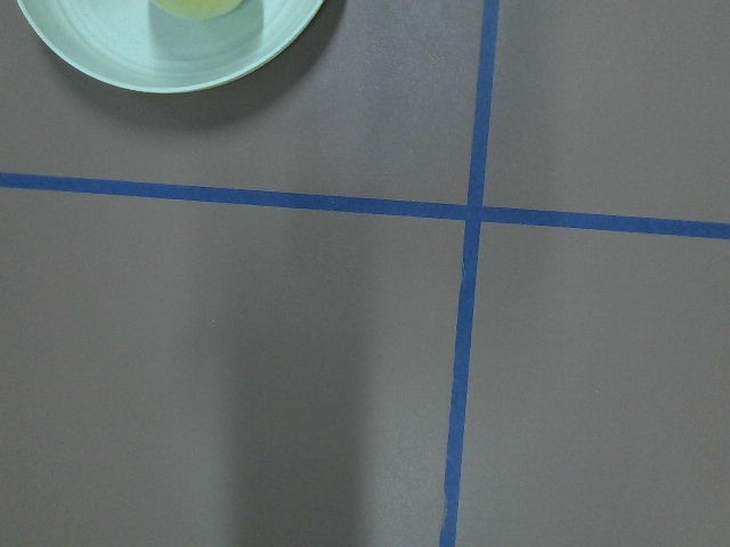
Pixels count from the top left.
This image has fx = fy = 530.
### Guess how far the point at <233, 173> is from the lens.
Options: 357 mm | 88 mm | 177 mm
357 mm

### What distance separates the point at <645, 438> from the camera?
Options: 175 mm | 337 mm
337 mm

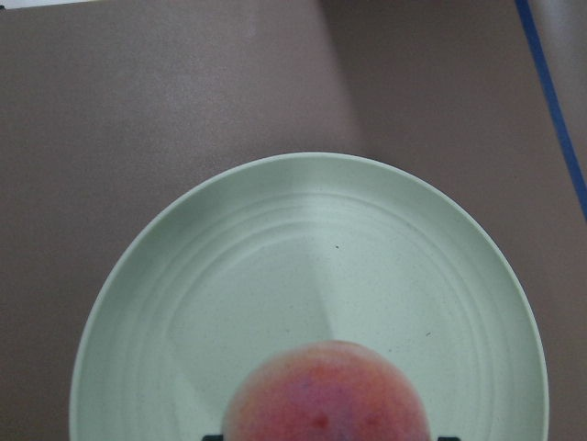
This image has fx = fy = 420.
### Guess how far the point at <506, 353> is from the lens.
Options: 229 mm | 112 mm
229 mm

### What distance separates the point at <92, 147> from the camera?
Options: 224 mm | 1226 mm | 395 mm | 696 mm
224 mm

